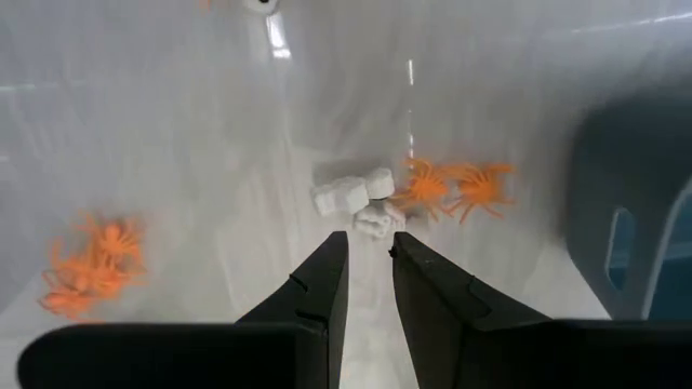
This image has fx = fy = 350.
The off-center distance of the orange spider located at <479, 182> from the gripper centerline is 51 millimetres right.
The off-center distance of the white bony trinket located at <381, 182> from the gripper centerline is 5 millimetres right.
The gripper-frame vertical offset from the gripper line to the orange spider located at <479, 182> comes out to 4 millimetres up.
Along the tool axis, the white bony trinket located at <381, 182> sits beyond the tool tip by 43 millimetres.
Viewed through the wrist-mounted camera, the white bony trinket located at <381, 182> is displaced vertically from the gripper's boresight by 9 millimetres up.
